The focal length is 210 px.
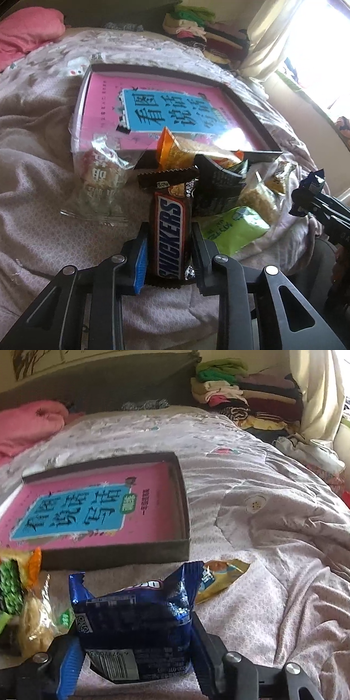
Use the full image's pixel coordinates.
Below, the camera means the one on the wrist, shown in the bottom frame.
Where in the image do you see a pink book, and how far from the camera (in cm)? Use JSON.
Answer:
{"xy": [85, 506], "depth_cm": 27.0}

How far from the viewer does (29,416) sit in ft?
2.160

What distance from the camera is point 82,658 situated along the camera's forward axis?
0.080 meters

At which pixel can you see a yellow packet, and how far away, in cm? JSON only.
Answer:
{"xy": [223, 576], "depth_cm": 15.8}

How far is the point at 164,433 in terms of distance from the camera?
2.193 ft

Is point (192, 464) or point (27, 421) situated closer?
point (192, 464)

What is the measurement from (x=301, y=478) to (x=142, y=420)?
713mm

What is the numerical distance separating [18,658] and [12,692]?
0.107 meters

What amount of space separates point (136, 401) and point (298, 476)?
182.2 centimetres

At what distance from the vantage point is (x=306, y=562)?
0.206 meters

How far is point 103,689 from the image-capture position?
0.100m

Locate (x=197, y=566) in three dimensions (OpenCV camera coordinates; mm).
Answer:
(11, 20, 101)

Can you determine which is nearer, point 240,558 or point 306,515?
point 240,558

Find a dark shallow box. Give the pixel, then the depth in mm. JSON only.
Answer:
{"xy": [120, 555], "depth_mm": 173}

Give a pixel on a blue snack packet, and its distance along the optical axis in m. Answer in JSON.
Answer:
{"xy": [137, 614], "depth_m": 0.079}

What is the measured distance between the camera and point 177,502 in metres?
0.260

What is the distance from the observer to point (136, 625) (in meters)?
0.080

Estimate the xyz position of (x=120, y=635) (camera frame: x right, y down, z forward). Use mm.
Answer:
(-23, 48, 80)

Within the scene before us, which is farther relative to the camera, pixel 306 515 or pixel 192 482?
pixel 192 482

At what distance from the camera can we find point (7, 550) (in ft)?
0.494
